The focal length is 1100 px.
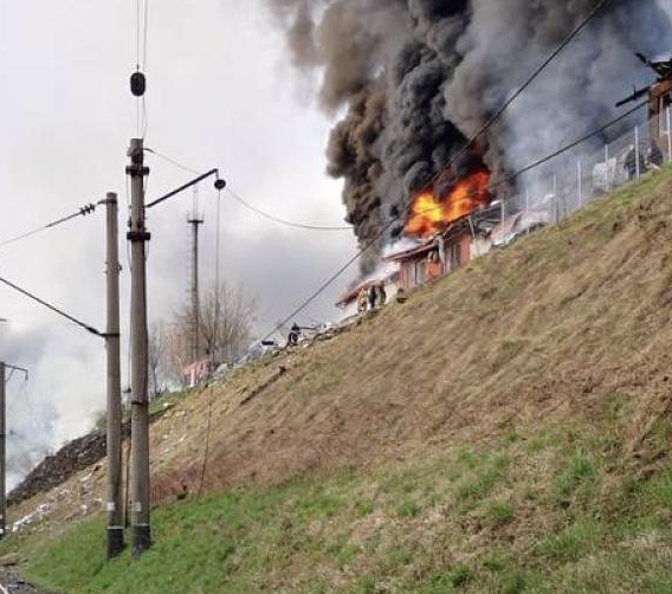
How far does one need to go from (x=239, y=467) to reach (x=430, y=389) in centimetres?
694

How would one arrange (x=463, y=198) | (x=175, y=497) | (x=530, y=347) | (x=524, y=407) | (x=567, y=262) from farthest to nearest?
1. (x=463, y=198)
2. (x=175, y=497)
3. (x=567, y=262)
4. (x=530, y=347)
5. (x=524, y=407)

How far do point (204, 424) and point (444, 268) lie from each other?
36.6ft

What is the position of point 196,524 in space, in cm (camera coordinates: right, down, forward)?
(-316, 510, 2531)

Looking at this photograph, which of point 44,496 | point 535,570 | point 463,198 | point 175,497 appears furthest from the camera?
point 44,496

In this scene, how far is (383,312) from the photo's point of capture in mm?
36397

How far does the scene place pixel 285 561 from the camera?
58.0 feet

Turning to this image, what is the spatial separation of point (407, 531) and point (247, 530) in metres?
7.18

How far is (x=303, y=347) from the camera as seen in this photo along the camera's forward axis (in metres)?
46.3

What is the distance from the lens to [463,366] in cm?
2315

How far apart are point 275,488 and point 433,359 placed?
4830 mm

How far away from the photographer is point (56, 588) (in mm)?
30165

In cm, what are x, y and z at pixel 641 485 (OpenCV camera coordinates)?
(308, 189, 1174)

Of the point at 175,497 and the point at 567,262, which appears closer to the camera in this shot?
the point at 567,262

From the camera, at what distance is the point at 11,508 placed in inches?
2557

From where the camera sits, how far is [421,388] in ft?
78.0

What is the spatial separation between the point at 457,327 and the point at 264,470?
5639mm

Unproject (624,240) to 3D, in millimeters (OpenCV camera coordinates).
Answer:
(5662, -1143, 22333)

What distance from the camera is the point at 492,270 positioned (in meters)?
29.4

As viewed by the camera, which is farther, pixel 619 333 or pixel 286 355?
pixel 286 355

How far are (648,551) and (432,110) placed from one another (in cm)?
3729

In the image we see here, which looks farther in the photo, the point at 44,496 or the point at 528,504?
the point at 44,496

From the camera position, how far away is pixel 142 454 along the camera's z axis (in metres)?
27.1
